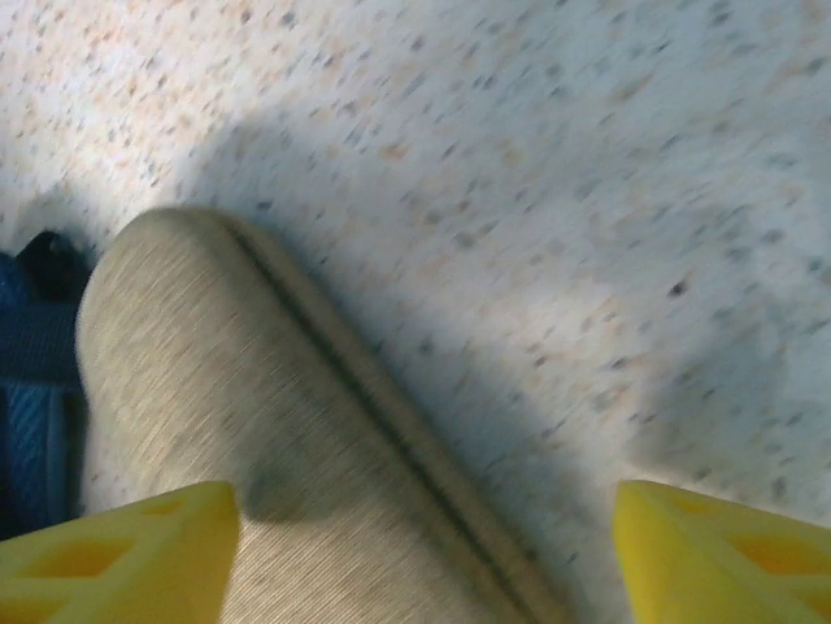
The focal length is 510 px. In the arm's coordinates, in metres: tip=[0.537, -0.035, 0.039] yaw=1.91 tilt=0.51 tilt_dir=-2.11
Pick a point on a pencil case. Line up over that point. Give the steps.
Pencil case: pixel (261, 430)
Going straight down, the gripper lands at: (424, 501)
Error right in the picture ≈ -0.032 m
Error up in the picture ≈ 0.012 m
Picture right, in the arm's axes = (cos(yaw), sin(yaw)) = (cos(1.91), sin(1.91)) = (-0.333, 0.943)
Picture up, in the arm's axes = (-sin(yaw), cos(yaw)) = (-0.943, -0.333)
Move = error right × picture right + error up × picture up = -0.032 × (-0.333, 0.943) + 0.012 × (-0.943, -0.333) = (-0.001, -0.034) m
Target = tip + move = (0.537, -0.035) + (-0.001, -0.034) = (0.536, -0.069) m
Length of the move = √((-0.001)² + (-0.034)²) = 0.034 m
Already lined up (within 0.02 m)? 0.034 ≥ 0.02, so no
